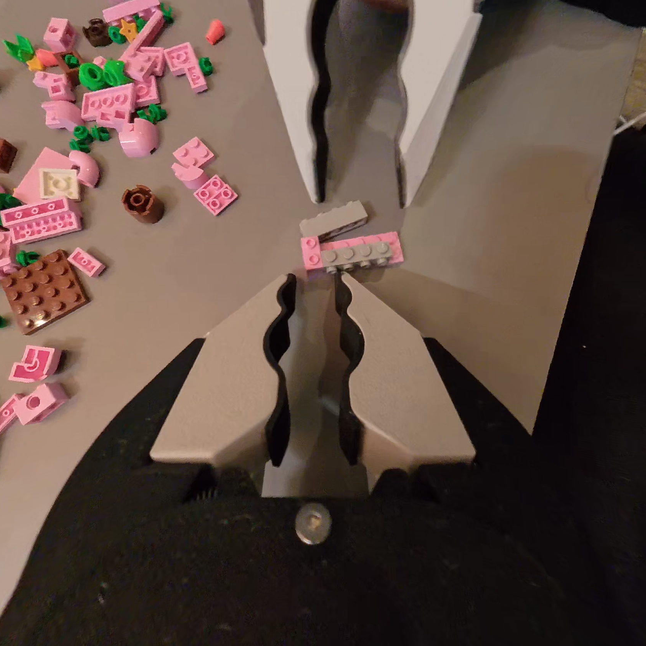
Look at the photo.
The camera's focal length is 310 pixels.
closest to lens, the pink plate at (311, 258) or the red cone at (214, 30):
The pink plate
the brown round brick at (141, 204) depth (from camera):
0.15 meters
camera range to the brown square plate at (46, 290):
0.15 meters
